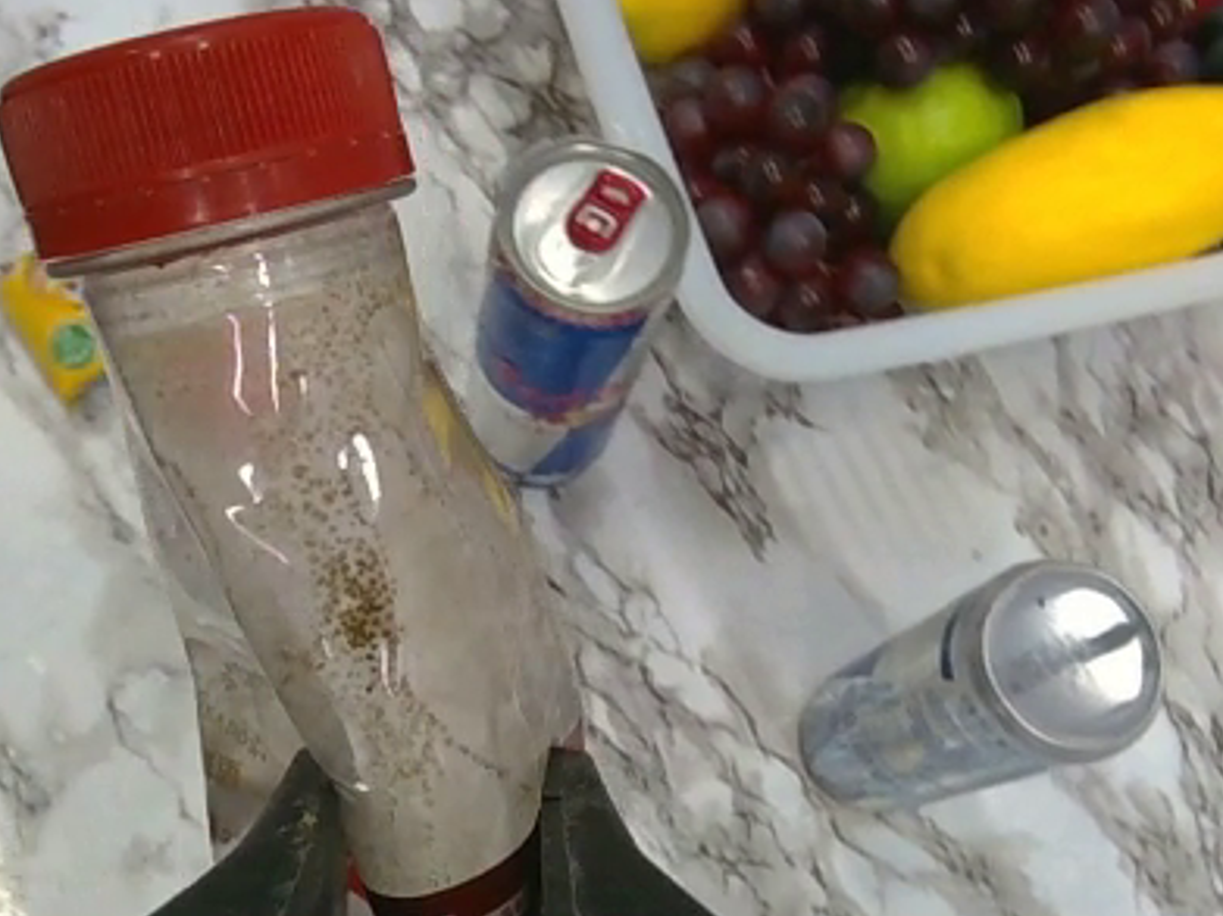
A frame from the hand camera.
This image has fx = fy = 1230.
Query: Not the length, the width: how wide is the can at (1036, 673)?
A) 0.07 meters
B) 0.02 meters
C) 0.03 meters
D) 0.05 meters
Result: D) 0.05 meters
Query: Depth comparison between the bottle at (208, 173) and the can at (1036, 673): which is farther?
A) the bottle
B) the can
Result: B) the can
Query: Determine the distance from the bottle at (208, 173) to the can at (1036, 673).
A) 0.45 meters
B) 0.25 meters
Result: B) 0.25 meters
